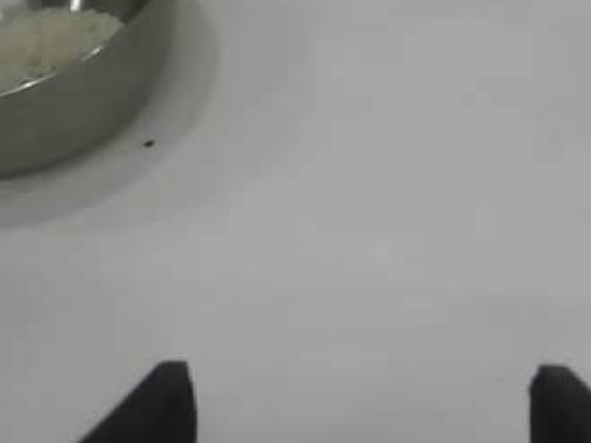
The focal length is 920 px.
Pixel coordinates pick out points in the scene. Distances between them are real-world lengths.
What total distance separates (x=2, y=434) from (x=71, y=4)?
0.776 ft

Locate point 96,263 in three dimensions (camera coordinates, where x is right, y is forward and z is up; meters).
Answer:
(-0.085, 0.410, -0.018)

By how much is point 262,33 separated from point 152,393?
1.320ft

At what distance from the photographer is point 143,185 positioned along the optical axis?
0.437 meters

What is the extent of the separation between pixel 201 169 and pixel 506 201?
0.143m

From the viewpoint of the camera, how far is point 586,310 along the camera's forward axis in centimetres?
36.1

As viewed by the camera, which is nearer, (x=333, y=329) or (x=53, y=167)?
(x=333, y=329)

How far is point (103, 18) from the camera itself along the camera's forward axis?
0.491 meters

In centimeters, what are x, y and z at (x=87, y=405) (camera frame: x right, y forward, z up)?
(-7.9, 36.6, -7.0)

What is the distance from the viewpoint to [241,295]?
0.388 m

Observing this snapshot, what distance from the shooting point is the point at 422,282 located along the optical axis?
380 mm

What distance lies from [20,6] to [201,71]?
0.103 m

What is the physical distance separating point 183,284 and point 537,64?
0.207m

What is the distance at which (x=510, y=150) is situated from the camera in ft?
1.377

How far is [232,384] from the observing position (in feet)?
1.189

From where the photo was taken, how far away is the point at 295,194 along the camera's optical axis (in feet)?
1.379

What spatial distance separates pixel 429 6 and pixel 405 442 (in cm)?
25.5

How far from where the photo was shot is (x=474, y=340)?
35.9 cm

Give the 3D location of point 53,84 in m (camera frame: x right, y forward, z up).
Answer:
(-0.093, 0.366, 0.053)

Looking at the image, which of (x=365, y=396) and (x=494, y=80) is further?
(x=494, y=80)
